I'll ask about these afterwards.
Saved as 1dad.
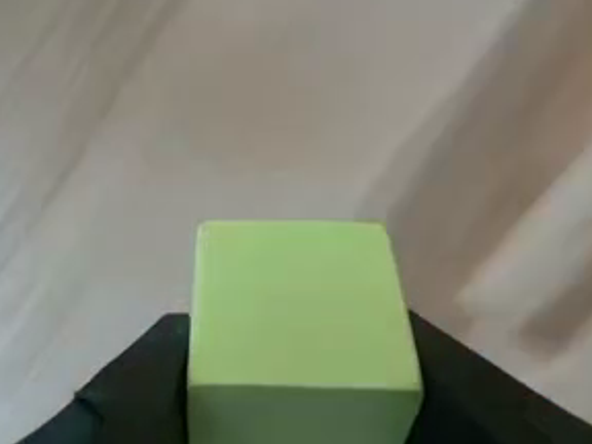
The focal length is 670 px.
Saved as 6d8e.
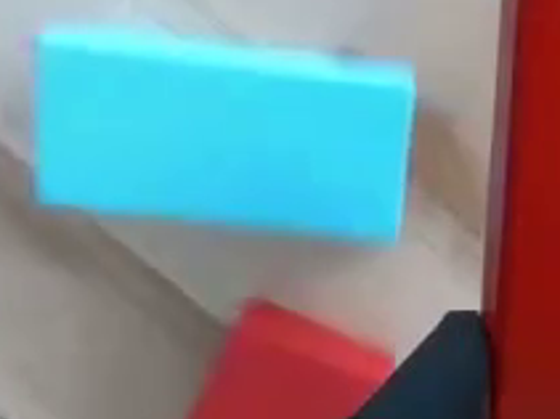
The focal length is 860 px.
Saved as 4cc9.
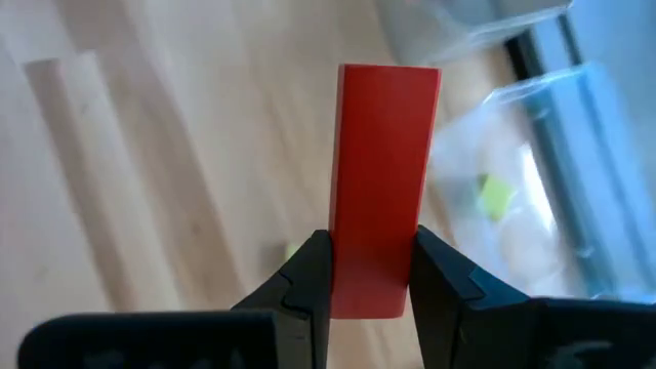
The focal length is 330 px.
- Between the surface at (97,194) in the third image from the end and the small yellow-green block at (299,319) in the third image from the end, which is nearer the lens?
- the small yellow-green block at (299,319) in the third image from the end
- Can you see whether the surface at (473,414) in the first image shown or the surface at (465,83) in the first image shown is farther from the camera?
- the surface at (465,83) in the first image shown
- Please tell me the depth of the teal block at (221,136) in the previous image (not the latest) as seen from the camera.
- 14.8 cm
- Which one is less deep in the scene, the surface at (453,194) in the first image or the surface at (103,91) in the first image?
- the surface at (103,91) in the first image
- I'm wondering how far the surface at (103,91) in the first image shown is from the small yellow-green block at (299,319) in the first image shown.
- 8.5 cm
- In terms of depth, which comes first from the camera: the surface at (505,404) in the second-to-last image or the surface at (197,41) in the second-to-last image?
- the surface at (505,404) in the second-to-last image
